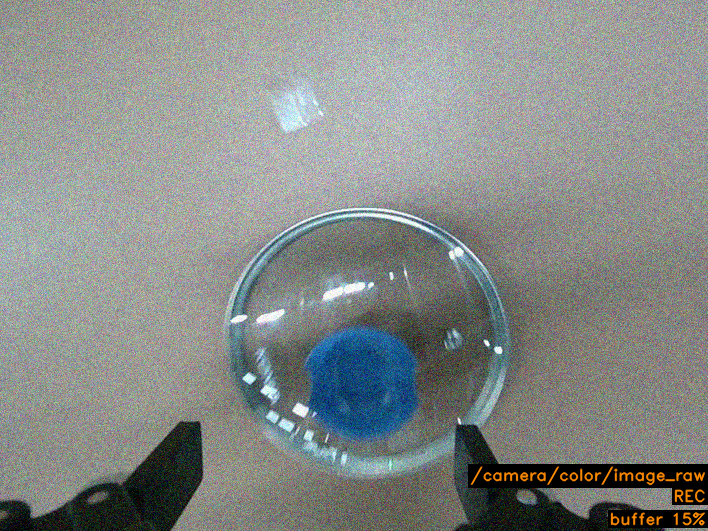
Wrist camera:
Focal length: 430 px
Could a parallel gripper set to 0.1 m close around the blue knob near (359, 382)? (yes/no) yes
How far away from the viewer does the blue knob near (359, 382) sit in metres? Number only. 0.217
